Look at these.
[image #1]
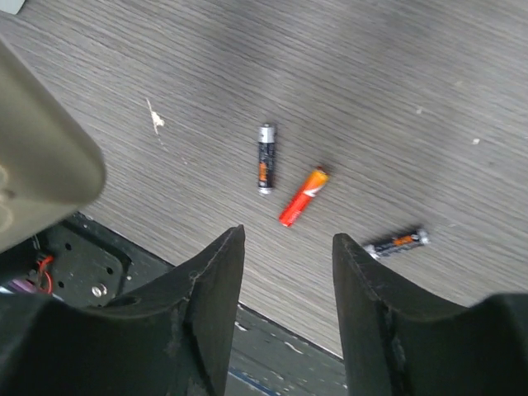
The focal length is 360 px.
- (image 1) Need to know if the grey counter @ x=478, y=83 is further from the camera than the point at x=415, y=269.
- Nope.
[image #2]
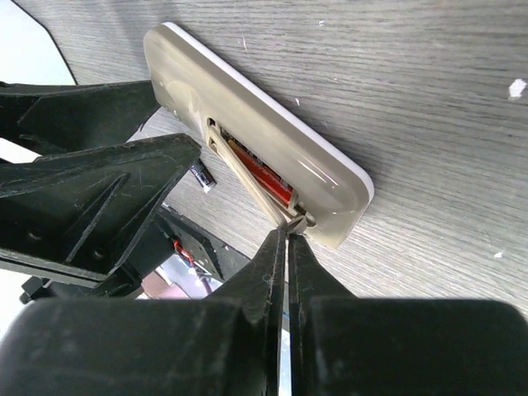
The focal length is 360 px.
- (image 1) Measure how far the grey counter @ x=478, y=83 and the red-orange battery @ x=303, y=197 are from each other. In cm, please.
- Around 11.3 cm.
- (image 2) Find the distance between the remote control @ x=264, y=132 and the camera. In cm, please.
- Looks like 14.5 cm.
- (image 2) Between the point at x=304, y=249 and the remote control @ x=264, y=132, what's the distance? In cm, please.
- Approximately 5.3 cm.
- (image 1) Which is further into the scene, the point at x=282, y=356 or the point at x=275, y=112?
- The point at x=282, y=356, by depth.
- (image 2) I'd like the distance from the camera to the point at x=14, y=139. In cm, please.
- About 20.3 cm from the camera.
